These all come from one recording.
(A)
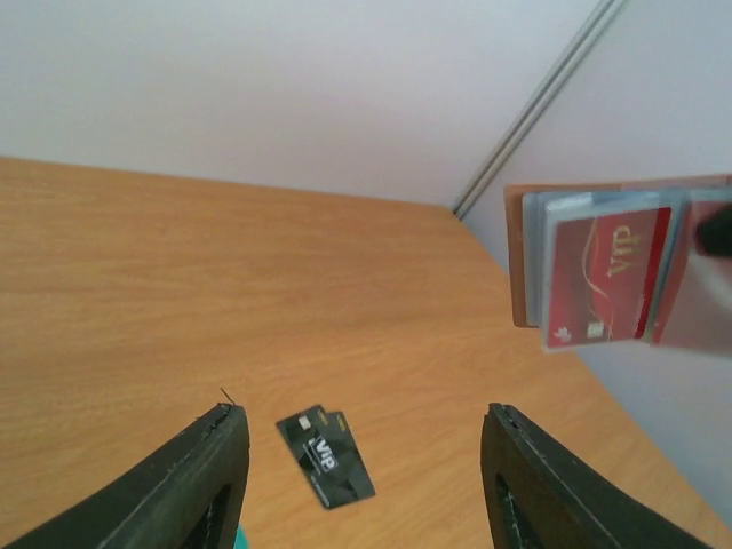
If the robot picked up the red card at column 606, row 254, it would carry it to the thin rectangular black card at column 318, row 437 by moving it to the left in the frame.
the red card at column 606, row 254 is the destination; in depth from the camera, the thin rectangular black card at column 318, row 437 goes closer
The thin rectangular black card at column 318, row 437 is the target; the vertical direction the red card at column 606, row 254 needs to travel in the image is down.
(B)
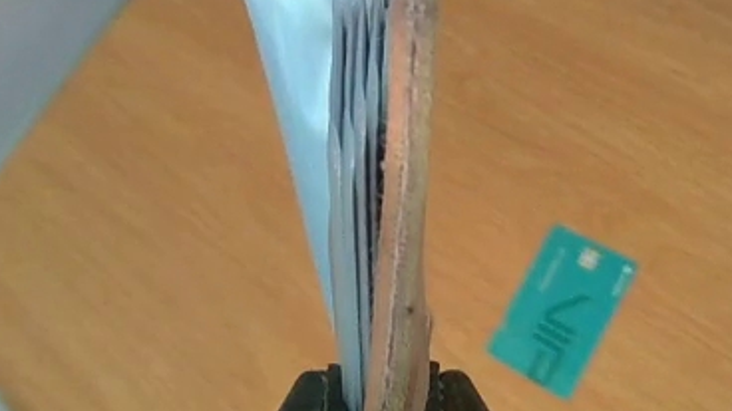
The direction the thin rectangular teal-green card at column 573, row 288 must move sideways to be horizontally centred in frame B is left.
